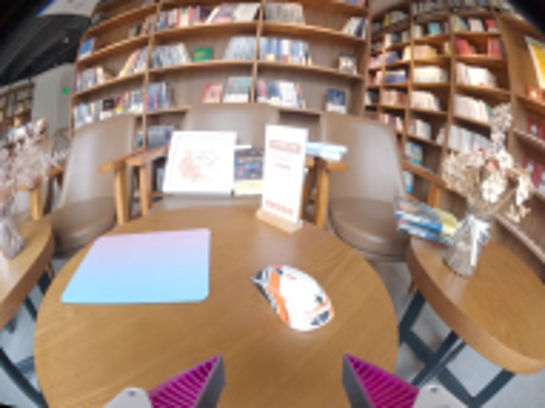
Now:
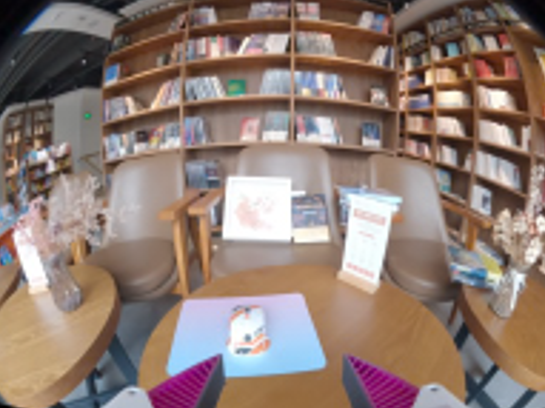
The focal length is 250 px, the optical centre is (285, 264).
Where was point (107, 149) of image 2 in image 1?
[75, 119]
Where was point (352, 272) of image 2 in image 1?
[270, 210]
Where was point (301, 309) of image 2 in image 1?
[202, 242]
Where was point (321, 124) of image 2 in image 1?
[283, 88]
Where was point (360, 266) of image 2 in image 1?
[278, 203]
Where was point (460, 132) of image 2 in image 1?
[435, 106]
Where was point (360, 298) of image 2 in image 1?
[277, 237]
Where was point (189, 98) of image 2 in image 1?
[155, 65]
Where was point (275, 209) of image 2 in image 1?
[217, 163]
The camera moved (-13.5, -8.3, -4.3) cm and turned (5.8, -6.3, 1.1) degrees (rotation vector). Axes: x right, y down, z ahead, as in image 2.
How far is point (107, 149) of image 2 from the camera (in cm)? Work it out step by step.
Same point in image 1: (75, 119)
Lens distortion: too large to triangulate
Estimated depth ≈ 162.3 cm
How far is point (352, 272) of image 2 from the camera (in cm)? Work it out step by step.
Same point in image 1: (270, 210)
Lens distortion: small
Corrected for the turn = (270, 210) rotated by (-5.8, 6.3, -1.1) degrees = (297, 236)
Disparity in x = 297 - 352 = -55 px
Pixels from centre = 297 - 285 = 12 px
Depth = (focal length · move right - pixels from centre · move ahead) / disparity = (250 · (-13.5) - 12 · (-4.3)) / (-55) = (-3375 - (-51.6)) / (-55) = -3323.4 / (-55) = 60.4 cm
